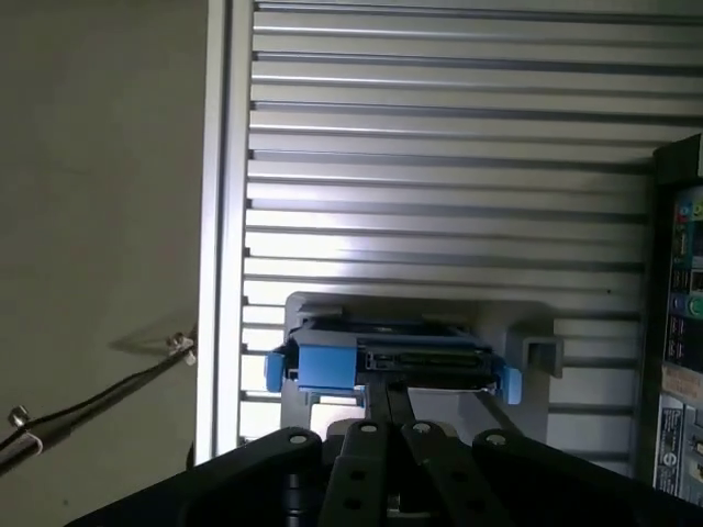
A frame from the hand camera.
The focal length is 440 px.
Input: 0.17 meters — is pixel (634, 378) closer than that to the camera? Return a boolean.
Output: False
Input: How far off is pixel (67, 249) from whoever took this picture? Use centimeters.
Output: Around 116.7 centimeters.
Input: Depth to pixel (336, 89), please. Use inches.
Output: Around 13.9 inches.
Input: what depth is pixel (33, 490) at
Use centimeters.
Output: Around 120.1 centimeters.
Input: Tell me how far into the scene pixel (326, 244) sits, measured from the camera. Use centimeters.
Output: Around 35.5 centimeters.
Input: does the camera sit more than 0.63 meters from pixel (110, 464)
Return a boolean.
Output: True
